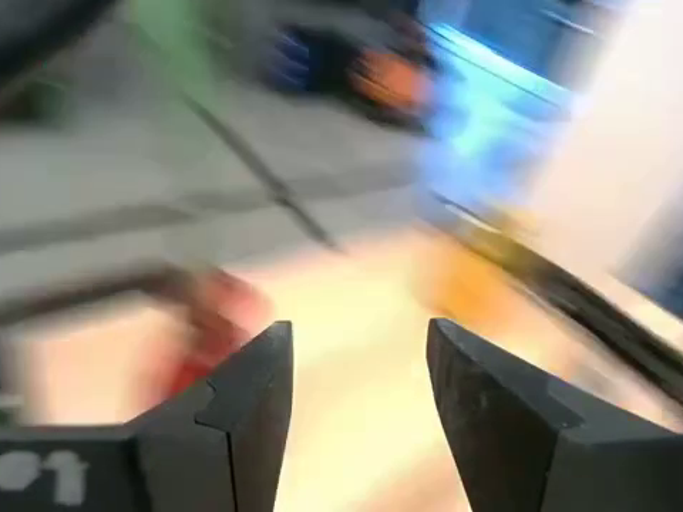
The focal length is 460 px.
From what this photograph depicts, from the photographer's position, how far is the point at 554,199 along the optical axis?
0.477 metres

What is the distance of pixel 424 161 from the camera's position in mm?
3060

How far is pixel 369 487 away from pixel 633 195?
1.152 ft

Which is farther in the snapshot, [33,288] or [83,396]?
[33,288]

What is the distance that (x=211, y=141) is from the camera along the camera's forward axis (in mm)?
2610

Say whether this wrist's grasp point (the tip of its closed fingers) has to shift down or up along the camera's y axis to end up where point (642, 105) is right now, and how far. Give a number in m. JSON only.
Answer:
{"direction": "up", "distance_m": 0.148}

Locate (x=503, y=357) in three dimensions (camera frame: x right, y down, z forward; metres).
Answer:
(0.029, 0.018, 0.083)

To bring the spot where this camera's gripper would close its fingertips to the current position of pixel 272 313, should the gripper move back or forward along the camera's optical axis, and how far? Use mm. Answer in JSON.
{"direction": "forward", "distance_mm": 238}

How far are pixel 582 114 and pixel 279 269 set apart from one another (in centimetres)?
31.1

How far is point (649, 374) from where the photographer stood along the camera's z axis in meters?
0.611

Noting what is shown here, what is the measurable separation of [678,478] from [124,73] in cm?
356.2

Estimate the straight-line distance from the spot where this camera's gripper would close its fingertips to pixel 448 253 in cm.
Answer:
27.0

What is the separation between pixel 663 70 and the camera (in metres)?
0.383

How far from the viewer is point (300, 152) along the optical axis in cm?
274.3

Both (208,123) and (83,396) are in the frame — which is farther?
(208,123)

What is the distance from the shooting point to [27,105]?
2.286 metres

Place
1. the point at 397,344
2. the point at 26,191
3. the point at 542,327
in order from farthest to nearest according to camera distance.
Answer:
the point at 26,191 > the point at 542,327 > the point at 397,344

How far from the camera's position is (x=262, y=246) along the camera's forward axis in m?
2.001

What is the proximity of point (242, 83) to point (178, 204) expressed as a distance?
5.396 ft

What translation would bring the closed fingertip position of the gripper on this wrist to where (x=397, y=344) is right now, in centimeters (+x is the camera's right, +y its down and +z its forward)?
(3.7, 4.8, 24.6)

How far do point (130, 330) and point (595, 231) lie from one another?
428 mm

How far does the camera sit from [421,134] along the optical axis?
11.193 ft

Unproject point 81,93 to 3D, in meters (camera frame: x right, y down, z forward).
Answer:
(-1.552, -0.974, 2.679)

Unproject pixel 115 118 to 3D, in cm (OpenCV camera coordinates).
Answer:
(-127.5, -77.6, 254.5)

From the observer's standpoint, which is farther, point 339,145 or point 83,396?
point 339,145

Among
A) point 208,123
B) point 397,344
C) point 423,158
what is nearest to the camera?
point 397,344
